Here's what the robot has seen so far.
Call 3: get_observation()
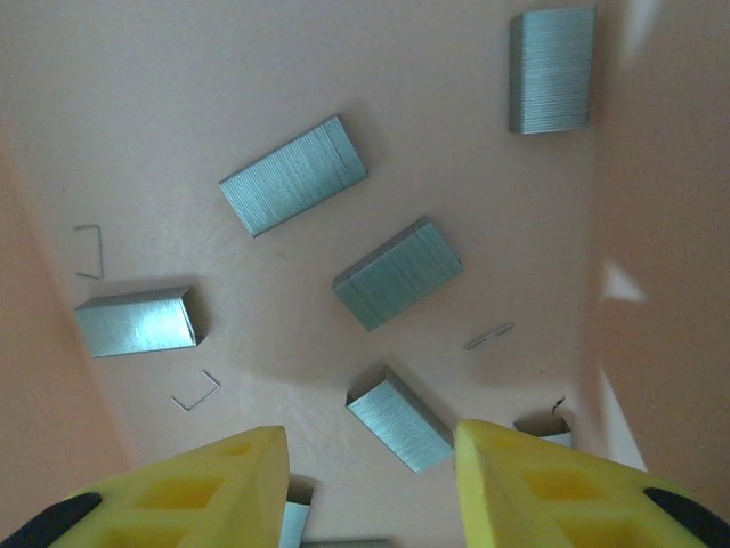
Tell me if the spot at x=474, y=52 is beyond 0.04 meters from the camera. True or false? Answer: true
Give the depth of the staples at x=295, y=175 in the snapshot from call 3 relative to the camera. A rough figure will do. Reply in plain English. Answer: The staples at x=295, y=175 in the snapshot from call 3 is at a depth of 0.08 meters.
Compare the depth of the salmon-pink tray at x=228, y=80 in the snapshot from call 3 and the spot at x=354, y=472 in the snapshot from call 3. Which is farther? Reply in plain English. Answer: Given the salmon-pink tray at x=228, y=80 in the snapshot from call 3 and the spot at x=354, y=472 in the snapshot from call 3, the farther one from the lens is the spot at x=354, y=472 in the snapshot from call 3.
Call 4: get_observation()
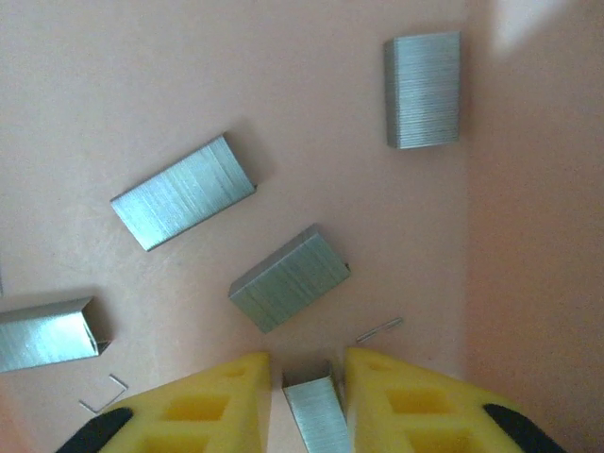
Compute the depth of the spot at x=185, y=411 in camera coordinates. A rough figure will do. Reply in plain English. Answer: From the lens, the spot at x=185, y=411 is about 0.07 meters away.
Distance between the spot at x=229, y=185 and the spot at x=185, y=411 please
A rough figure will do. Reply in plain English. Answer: The 3D distance between the spot at x=229, y=185 and the spot at x=185, y=411 comes to 0.04 meters.
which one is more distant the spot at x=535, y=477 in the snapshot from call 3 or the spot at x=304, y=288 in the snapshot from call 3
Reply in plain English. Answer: When the spot at x=535, y=477 in the snapshot from call 3 and the spot at x=304, y=288 in the snapshot from call 3 are compared by camera distance, the farther is the spot at x=304, y=288 in the snapshot from call 3.
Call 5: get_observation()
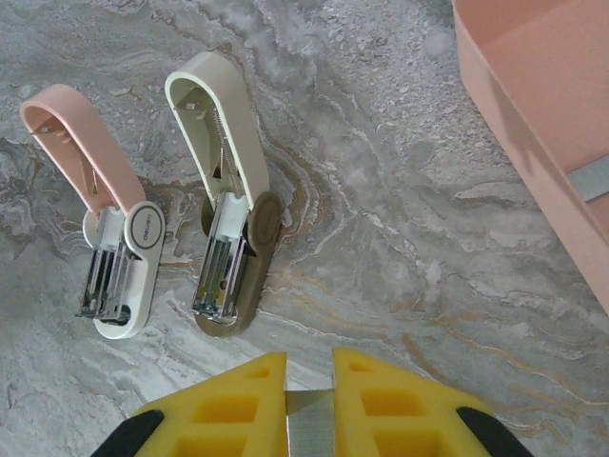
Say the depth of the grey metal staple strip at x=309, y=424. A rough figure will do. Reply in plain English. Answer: Looking through the camera, the grey metal staple strip at x=309, y=424 is about 0.10 meters away.
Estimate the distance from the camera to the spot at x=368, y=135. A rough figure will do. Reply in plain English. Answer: Along the camera's viewing axis, the spot at x=368, y=135 is 0.17 meters out.
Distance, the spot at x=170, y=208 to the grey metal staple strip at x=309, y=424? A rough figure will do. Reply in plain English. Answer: The direct distance between the spot at x=170, y=208 and the grey metal staple strip at x=309, y=424 works out to 0.13 meters.
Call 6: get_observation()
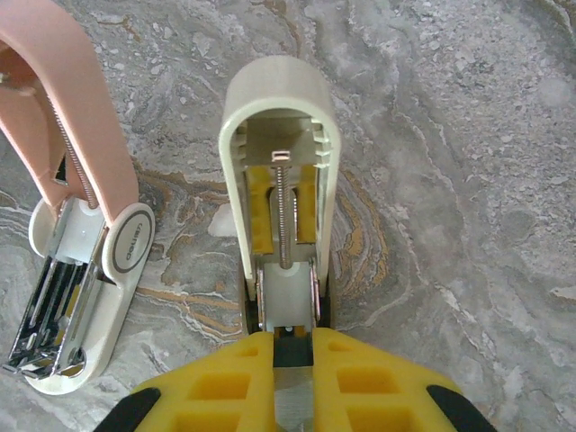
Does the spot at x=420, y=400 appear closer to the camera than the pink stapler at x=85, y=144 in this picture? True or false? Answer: true
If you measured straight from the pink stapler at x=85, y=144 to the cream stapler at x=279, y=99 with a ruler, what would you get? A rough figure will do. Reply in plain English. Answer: The distance of the pink stapler at x=85, y=144 from the cream stapler at x=279, y=99 is about 0.05 meters.
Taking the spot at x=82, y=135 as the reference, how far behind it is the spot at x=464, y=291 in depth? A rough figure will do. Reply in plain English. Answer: The depth gap between the spot at x=82, y=135 and the farther spot at x=464, y=291 is 0.04 meters.
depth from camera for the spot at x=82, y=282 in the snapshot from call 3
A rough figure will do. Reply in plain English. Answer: The distance from the camera to the spot at x=82, y=282 in the snapshot from call 3 comes out to 0.10 meters.
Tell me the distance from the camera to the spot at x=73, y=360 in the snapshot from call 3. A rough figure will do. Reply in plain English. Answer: The spot at x=73, y=360 in the snapshot from call 3 appears at a camera distance of 0.10 meters.
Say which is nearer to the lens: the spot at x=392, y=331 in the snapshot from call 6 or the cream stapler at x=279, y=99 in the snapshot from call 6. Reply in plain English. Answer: Between the spot at x=392, y=331 in the snapshot from call 6 and the cream stapler at x=279, y=99 in the snapshot from call 6, the one closer to the camera is the cream stapler at x=279, y=99 in the snapshot from call 6.
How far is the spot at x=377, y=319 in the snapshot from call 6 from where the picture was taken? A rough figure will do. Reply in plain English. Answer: The distance from the camera to the spot at x=377, y=319 in the snapshot from call 6 comes out to 0.12 meters.
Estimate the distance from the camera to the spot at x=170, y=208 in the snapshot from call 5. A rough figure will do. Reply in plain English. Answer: The spot at x=170, y=208 in the snapshot from call 5 sits 0.19 meters from the camera.
